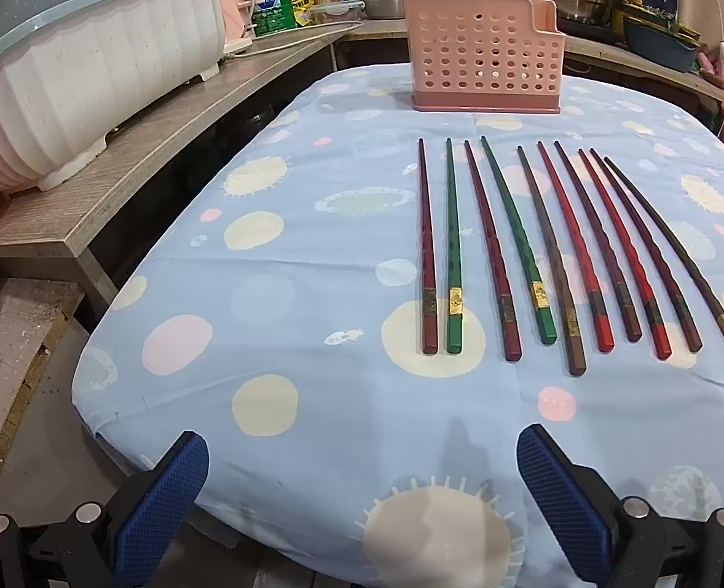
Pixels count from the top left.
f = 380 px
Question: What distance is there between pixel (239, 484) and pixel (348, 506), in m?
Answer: 0.052 m.

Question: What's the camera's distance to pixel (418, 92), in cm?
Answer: 39.1 cm.

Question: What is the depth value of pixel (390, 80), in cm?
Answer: 50.5 cm.

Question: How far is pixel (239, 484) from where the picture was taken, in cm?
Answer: 15.1 cm.

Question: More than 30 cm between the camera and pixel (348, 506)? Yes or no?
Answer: No.

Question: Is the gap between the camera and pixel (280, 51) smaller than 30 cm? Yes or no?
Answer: No.

